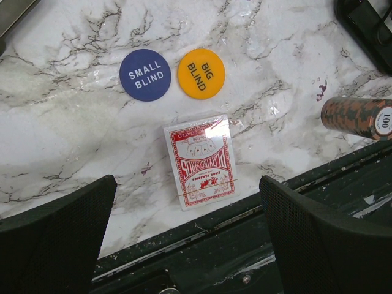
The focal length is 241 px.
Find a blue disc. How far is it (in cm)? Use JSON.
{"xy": [145, 74], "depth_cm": 22.6}
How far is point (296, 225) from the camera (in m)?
0.097
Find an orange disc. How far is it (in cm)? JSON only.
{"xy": [201, 73], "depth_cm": 23.8}
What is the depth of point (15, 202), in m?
0.225
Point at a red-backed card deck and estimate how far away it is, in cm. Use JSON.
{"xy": [200, 160], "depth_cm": 24.1}
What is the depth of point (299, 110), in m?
0.277
